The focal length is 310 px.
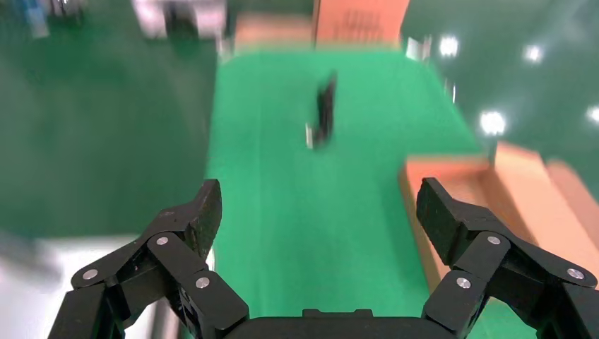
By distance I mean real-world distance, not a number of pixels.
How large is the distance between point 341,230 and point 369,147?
0.180 metres

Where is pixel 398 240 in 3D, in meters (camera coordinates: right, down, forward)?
(0.157, 0.109, 0.495)

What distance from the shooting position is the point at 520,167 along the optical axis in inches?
21.52

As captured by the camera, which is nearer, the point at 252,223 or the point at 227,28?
the point at 252,223

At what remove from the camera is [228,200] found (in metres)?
0.522

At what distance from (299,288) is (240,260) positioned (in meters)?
0.098

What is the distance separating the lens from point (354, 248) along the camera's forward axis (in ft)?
1.619

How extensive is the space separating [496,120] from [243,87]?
0.548 meters

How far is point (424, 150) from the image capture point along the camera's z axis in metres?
0.601

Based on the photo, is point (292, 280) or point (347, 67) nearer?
point (292, 280)

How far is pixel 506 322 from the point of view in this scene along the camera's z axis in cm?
44.5

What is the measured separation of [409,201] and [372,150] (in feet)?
0.401

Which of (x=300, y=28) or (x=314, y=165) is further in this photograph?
(x=300, y=28)

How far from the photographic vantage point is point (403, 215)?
0.527 meters

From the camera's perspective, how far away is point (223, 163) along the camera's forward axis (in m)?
0.558

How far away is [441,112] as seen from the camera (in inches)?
25.76

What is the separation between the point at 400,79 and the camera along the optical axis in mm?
699

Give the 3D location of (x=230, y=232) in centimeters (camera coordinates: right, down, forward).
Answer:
(-11.4, 9.5, 49.4)

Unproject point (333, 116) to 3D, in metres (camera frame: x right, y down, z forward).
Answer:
(0.066, -0.116, 0.629)

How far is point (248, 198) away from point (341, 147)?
0.202 m

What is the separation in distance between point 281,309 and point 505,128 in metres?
0.584
